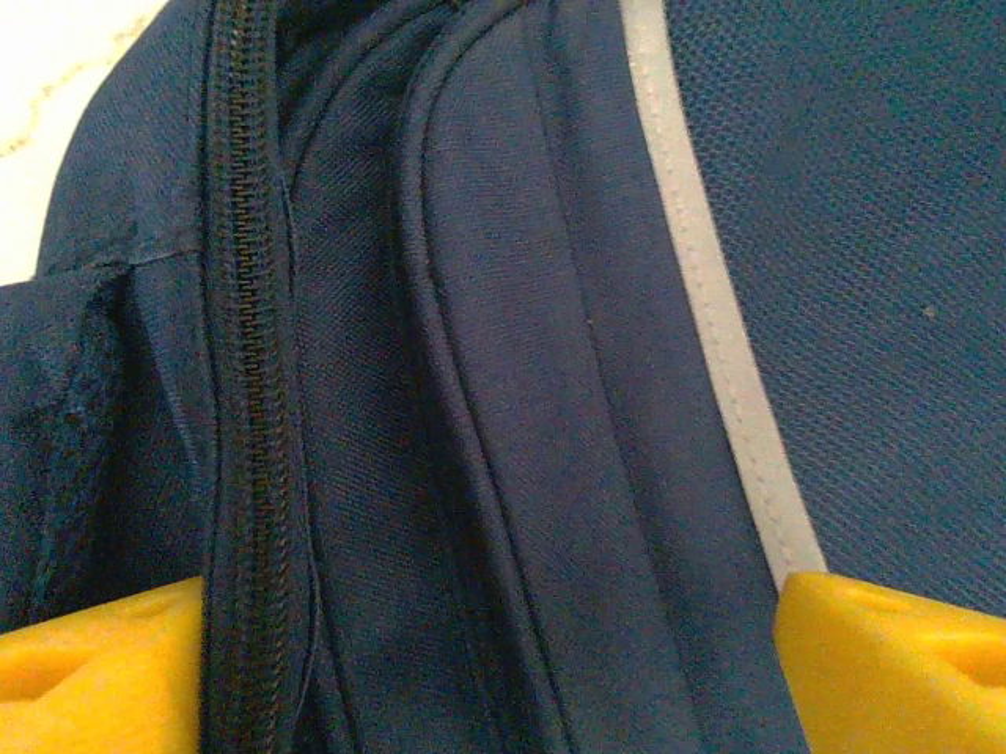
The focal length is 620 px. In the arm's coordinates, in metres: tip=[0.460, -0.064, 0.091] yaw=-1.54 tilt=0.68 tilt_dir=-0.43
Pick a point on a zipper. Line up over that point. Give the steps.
Zipper: pixel (249, 393)
Spot straight below the gripper: (507, 597)
Error right in the image ~ -0.038 m
Error up in the image ~ 0.030 m
Image right, in the arm's axes = (cos(yaw), sin(yaw)) = (cos(-1.54), sin(-1.54)) = (0.031, -1.000)
Image up, in the arm's axes = (-sin(yaw), cos(yaw)) = (1.000, 0.031)
Move = error right * image right + error up * image up = -0.038 * (0.031, -1.000) + 0.030 * (1.000, 0.031) = (0.029, 0.039) m
Target = tip + move = (0.460, -0.064) + (0.029, 0.039) = (0.489, -0.025) m
Length of the move = sqrt(0.029**2 + 0.039**2) = 0.049 m
Lined up before moving (within 0.02 m)? 0.049 >= 0.02, so no
